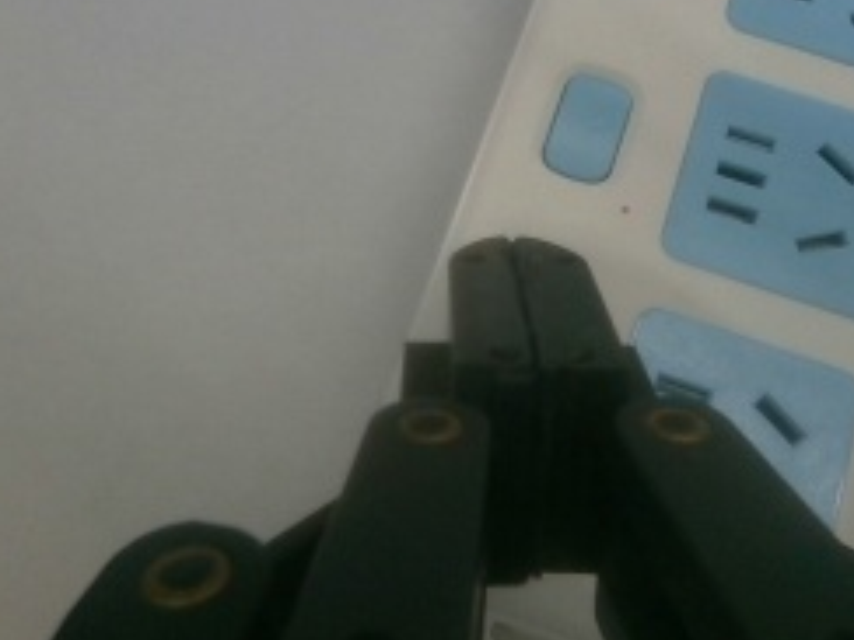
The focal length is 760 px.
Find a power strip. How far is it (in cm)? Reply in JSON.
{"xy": [708, 148], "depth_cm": 12.1}
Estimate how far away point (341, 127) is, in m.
0.15
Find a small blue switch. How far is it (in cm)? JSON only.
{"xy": [596, 103], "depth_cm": 12.4}
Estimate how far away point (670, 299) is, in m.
0.12
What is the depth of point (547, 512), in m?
0.08
